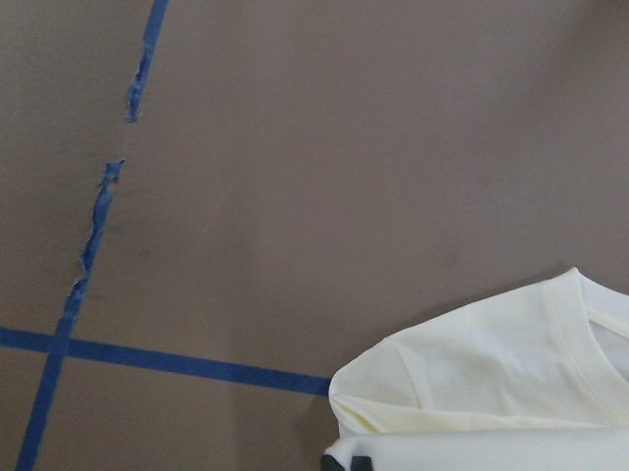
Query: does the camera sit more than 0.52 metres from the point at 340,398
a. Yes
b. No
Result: b.
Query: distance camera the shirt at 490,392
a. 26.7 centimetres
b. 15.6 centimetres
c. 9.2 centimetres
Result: a.
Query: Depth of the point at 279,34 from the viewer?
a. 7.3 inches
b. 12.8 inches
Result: b.
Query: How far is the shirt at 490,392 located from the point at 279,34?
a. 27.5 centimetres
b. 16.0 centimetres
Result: a.
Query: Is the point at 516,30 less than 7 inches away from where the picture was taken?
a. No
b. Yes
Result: a.
